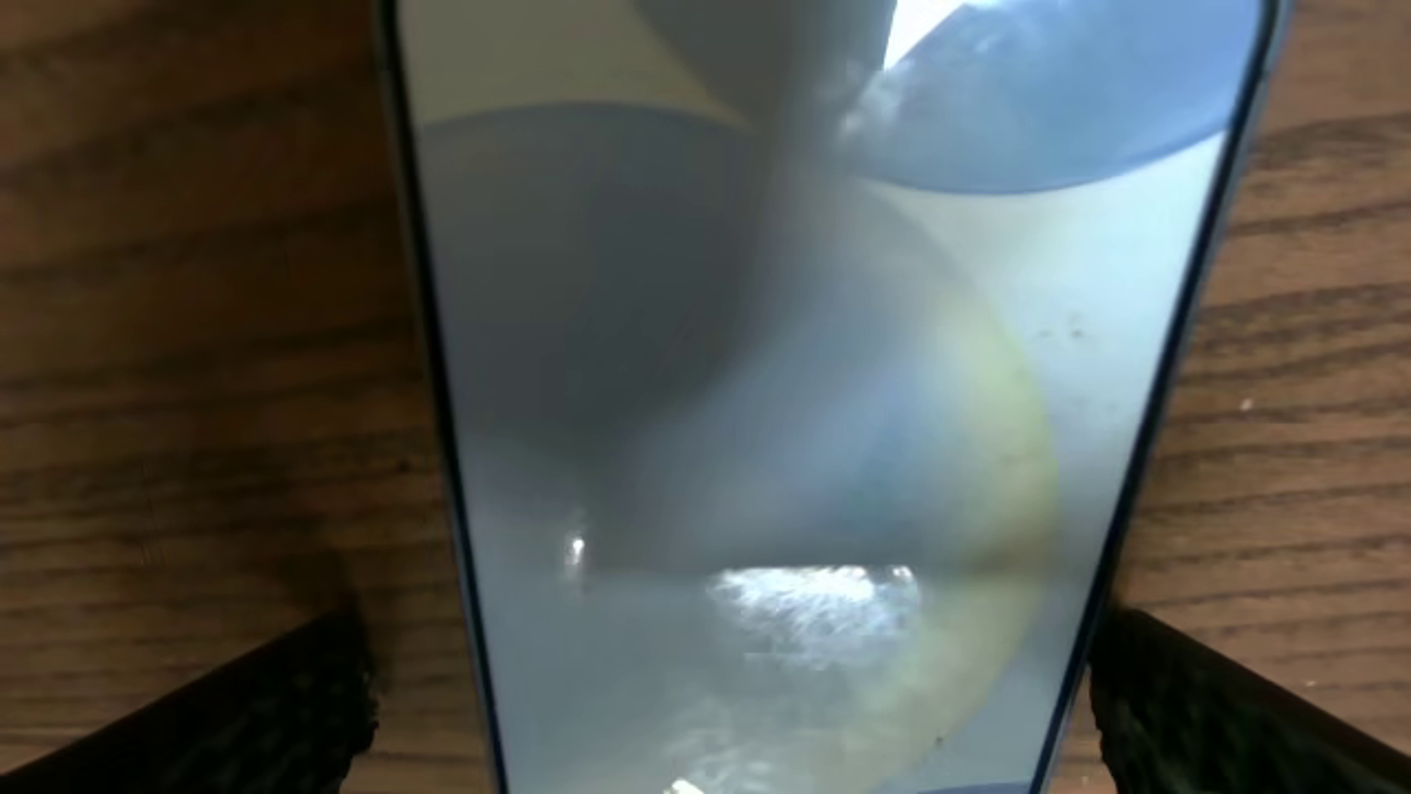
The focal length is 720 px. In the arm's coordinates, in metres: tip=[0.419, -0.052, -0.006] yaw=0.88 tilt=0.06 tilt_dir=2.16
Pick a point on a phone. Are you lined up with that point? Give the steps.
Phone: at (816, 230)
Spot straight below the gripper: (700, 652)
Offset right in the picture ≈ 0.010 m
Offset up in the picture ≈ 0.057 m
Picture right, in the arm's axes = (cos(yaw), sin(yaw)) = (cos(0.88), sin(0.88)) = (0.637, 0.771)
Picture up, in the arm's axes = (-sin(yaw), cos(yaw)) = (-0.771, 0.637)
Move = offset right × picture right + offset up × picture up = 0.010 × (0.637, 0.771) + 0.057 × (-0.771, 0.637) = (-0.038, 0.044) m
New position = tip + move = (0.419, -0.052) + (-0.038, 0.044) = (0.381, -0.008) m
Length of the move = √((-0.038)² + 0.044²) = 0.058 m
Lined up (within 0.02 m)? 0.058 ≥ 0.02, so no
